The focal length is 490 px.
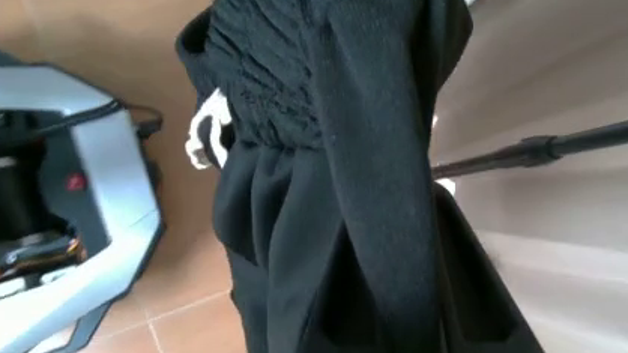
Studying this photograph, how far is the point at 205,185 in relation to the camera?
1.211m

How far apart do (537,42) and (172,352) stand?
1022 mm

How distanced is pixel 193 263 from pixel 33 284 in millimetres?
332

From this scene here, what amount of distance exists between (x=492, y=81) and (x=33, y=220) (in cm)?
93.2

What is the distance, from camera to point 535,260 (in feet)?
3.196

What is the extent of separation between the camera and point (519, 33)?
0.806 m

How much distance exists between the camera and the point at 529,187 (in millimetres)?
969

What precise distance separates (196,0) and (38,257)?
69.2cm

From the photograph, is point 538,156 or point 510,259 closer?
point 538,156

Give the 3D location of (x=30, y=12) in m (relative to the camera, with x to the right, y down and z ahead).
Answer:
(-0.622, -0.360, 1.159)

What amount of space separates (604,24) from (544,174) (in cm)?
32.6

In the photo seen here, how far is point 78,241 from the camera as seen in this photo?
94.1 centimetres

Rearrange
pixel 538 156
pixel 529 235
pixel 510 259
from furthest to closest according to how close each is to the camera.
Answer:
pixel 510 259 > pixel 529 235 > pixel 538 156

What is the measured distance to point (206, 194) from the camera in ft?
3.979

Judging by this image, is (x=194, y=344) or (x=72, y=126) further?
(x=194, y=344)

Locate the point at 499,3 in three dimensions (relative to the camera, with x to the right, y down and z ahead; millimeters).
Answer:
(298, -277, 771)

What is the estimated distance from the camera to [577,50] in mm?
760

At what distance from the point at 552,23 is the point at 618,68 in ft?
0.473

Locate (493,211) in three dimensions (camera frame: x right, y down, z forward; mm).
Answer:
(413, 79, 1082)

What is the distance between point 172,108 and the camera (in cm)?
120.9

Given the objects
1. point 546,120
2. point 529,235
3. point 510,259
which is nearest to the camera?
point 546,120

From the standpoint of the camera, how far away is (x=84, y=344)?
91.7 cm

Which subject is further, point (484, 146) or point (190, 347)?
point (190, 347)
